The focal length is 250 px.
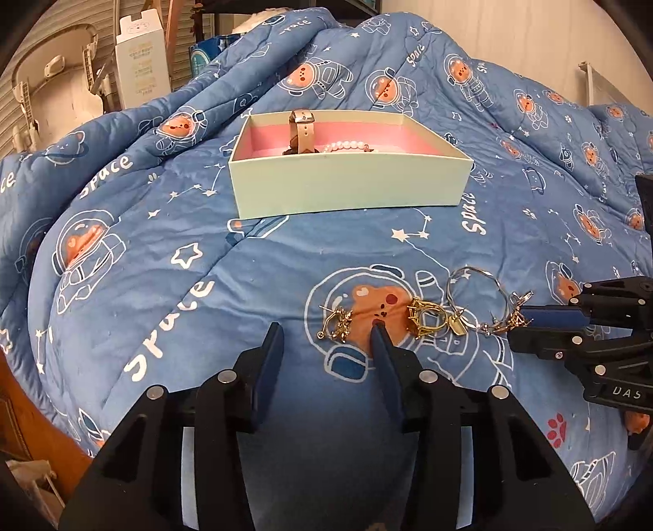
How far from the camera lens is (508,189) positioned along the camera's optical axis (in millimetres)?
252

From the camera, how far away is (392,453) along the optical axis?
0.252 feet

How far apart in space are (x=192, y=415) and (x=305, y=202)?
157 mm

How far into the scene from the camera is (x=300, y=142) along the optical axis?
8.89 inches

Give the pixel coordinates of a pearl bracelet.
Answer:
(347, 146)

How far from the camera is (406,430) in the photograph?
0.213ft

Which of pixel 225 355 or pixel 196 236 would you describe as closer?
pixel 225 355

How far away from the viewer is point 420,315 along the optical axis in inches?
5.16

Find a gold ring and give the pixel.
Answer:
(425, 321)

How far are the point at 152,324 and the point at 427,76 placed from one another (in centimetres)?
53.6

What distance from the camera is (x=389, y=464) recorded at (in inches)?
2.87

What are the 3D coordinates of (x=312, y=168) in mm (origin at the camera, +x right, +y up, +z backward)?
(-9, 66, -164)

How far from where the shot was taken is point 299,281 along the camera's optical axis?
143 millimetres

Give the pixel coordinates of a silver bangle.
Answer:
[480,298]

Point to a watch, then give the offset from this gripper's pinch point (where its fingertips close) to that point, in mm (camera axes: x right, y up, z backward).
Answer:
(302,131), offset (-22, 164, -89)

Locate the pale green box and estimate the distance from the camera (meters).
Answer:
(347, 192), 0.183 meters

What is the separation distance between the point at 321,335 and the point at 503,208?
23.8cm

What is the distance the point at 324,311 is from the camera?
0.129 meters

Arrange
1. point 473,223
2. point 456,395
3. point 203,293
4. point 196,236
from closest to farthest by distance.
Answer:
point 456,395 → point 203,293 → point 196,236 → point 473,223

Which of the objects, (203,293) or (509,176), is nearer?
(203,293)

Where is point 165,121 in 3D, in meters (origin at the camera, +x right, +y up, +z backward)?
(-0.221, 0.196, -0.251)

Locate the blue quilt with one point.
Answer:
(163, 286)

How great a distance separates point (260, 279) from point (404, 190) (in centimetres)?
13.1
